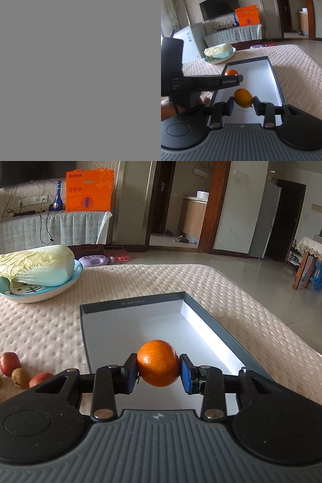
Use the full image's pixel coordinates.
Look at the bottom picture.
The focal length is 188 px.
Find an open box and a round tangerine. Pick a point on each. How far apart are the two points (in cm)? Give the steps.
Open box: pixel (135, 305), depth ~ 28.1 cm
Round tangerine: pixel (158, 363), depth ~ 12.7 cm
Difference in the image plane ~ 5.9 cm
Depth difference = 28.1 - 12.7 = 15.4 cm
Straight-line distance = sqrt(difference in the image plane**2 + depth difference**2) = sqrt(5.9**2 + 15.4**2) = 16.5 cm
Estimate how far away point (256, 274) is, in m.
2.285
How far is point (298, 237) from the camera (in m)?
2.970
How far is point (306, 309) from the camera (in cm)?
169.6
